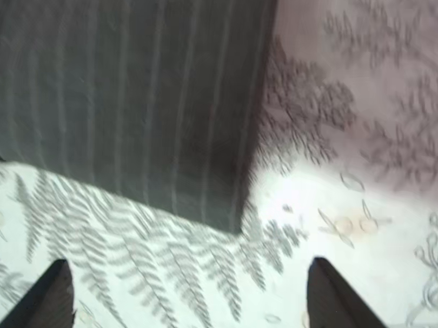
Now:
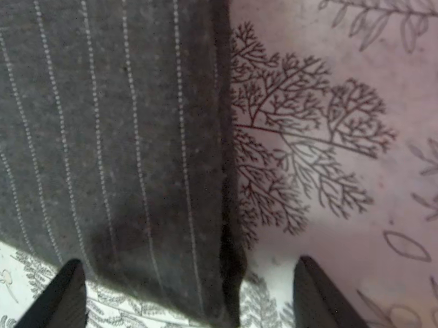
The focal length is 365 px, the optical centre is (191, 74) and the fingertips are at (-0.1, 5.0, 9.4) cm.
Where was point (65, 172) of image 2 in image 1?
[147, 117]
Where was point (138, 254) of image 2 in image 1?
[193, 178]
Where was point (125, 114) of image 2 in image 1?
[210, 82]
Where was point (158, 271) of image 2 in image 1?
[207, 189]
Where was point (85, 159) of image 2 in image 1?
[167, 109]
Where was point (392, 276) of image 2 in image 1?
[341, 200]
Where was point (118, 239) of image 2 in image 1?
[180, 168]
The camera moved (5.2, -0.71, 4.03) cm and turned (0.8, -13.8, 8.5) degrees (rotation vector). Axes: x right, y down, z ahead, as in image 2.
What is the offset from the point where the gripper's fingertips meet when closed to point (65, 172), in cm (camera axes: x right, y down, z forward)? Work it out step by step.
Match in image 1: (147, 117)
Lens distortion: small
Corrected for the turn = (147, 117) rotated by (-0.8, 13.8, -8.5) degrees = (242, 122)
Disparity in x = 242 - 65 = 177 px
Pixels from centre = 242 - 191 = 51 px
Depth = (focal length · move right - pixels from centre · move ahead) / disparity = (365 · 5.2 - 51 · 4.03) / 177 = (1898 - 205.53) / 177 = 1692.47 / 177 = 9.6 cm
Right of the camera ≈ -3.3 cm
Down from the camera ≈ 2.4 cm
From the fingertips = (right, down, depth) - fingertips = (-3.3, 2.4, 9.6) - (-0.1, 5.0, 9.4) = (-3.2, -2.6, 0.2) cm
Would closing now pinch that exact spot? no
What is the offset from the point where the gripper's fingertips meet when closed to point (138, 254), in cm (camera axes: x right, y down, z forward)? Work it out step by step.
Match in image 1: (193, 178)
Lens distortion: small
Corrected for the turn = (193, 178) rotated by (-0.8, 13.8, -8.5) degrees = (299, 179)
Disparity in x = 299 - 138 = 161 px
Pixels from centre = 299 - 191 = 108 px
Depth = (focal length · move right - pixels from centre · move ahead) / disparity = (365 · 5.2 - 108 · 4.03) / 161 = (1898 - 435.24) / 161 = 1462.76 / 161 = 9.1 cm
Right of the camera ≈ -1.3 cm
Down from the camera ≈ 4.2 cm
From the fingertips = (right, down, depth) - fingertips = (-1.3, 4.2, 9.1) - (-0.1, 5.0, 9.4) = (-1.2, -0.8, -0.3) cm
Would closing now pinch that exact spot? yes
